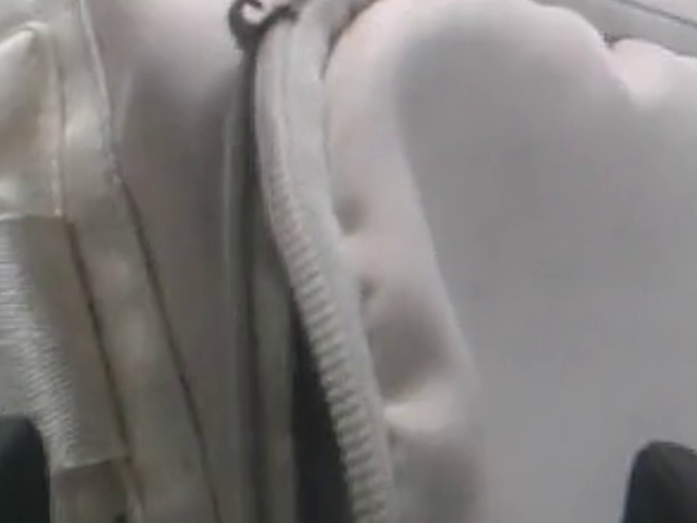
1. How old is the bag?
Can't tell from the photo.
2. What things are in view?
A pale fabric item that looks like a bag, with a partly open zip and stitched strips, and two dark gripper tips at the bottom corners.
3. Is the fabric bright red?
No, it's a pale greyish cream.
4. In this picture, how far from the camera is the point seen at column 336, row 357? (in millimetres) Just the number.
133
